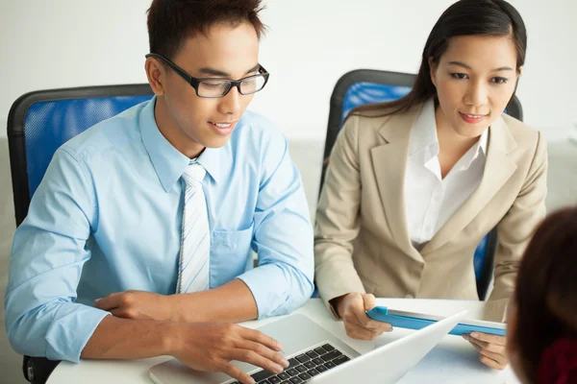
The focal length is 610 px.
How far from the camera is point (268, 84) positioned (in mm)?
3682

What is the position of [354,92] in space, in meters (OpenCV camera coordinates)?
(0.21, -0.31, 1.92)

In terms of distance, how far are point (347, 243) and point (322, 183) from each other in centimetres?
34

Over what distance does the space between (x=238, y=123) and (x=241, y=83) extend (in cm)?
25

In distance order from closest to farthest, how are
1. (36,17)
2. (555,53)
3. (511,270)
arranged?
1. (511,270)
2. (36,17)
3. (555,53)

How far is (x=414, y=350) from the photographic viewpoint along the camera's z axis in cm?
103

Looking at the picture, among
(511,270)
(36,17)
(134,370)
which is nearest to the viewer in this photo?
(134,370)

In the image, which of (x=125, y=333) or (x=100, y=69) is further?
(x=100, y=69)

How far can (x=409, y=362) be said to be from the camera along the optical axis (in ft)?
3.51

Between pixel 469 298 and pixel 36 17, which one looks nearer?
pixel 469 298

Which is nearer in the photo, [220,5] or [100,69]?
[220,5]

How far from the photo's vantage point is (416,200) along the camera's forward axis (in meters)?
1.75

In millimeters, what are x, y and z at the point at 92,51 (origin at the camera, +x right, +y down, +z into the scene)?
(-1060, -763, 3332)

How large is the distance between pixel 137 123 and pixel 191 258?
1.13 feet

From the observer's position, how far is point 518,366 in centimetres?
70

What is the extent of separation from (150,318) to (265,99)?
2.64 meters

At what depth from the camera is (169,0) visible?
136 centimetres

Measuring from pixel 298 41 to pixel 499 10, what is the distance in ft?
7.06

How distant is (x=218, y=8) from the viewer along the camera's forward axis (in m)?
1.31

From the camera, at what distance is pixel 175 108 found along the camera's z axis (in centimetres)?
136

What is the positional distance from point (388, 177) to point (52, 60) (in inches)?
91.5

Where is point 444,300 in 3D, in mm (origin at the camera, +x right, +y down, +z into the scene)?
(371, 259, 1459)

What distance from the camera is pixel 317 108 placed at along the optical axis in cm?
381
